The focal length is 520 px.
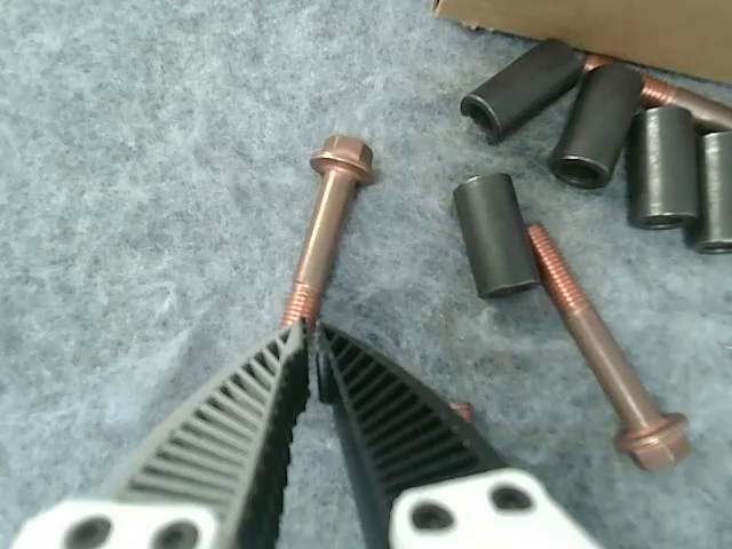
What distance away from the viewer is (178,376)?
0.458ft

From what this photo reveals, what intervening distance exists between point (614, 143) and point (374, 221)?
2.67 inches

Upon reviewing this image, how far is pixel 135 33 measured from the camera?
15.5 centimetres

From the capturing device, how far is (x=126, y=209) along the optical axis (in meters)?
0.147

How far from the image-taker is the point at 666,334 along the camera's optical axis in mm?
147

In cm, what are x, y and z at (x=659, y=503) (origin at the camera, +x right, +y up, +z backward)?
(8.1, -6.2, -14.0)

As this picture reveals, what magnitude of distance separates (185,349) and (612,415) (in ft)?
0.383

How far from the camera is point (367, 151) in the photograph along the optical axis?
14.5 centimetres

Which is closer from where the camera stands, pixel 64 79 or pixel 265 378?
pixel 265 378

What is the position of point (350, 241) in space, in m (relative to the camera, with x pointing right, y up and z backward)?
(-0.002, 0.009, -0.149)

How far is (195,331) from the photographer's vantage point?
14.2cm

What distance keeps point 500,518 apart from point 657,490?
0.315ft

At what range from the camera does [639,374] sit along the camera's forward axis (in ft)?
0.475

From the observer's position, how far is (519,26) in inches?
6.01

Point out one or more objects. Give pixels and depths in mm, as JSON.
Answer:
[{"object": "bolt", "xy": [324, 235], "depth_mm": 140}]
